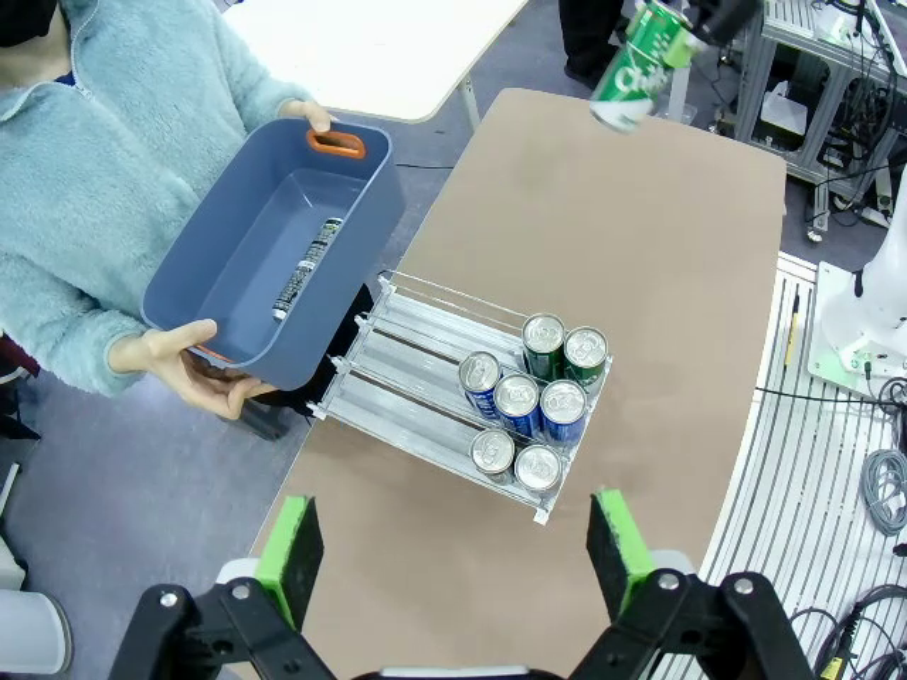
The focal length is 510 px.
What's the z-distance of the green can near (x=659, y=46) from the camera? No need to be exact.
14in.
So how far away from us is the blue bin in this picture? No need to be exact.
25in.
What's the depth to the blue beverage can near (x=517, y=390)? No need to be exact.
23in.
